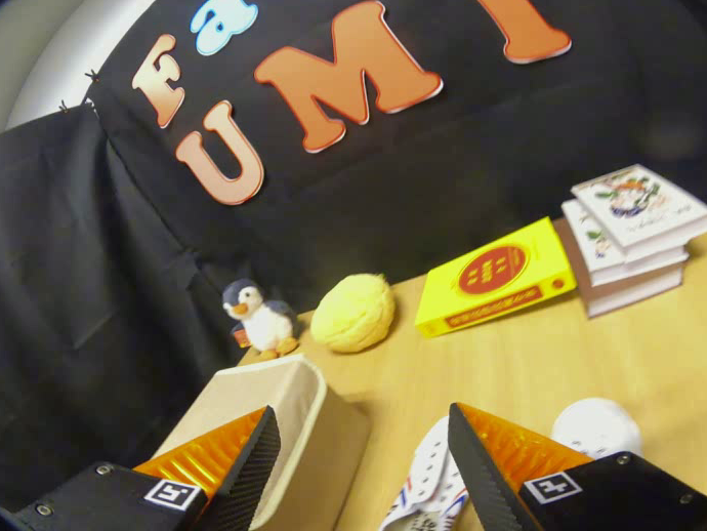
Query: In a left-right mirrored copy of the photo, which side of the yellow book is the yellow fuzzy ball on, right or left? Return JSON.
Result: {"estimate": "right"}
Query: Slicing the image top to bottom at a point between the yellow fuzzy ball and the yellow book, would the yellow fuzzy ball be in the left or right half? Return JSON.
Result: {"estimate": "left"}
